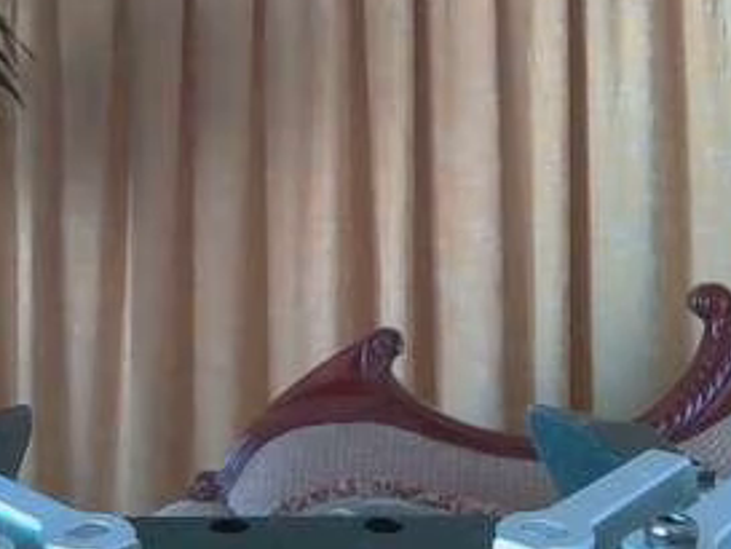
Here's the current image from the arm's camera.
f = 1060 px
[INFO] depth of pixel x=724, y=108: 2.4 meters
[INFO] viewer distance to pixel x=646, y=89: 2.4 meters
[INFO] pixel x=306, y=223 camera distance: 2.4 meters
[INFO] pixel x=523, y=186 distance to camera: 2.4 meters
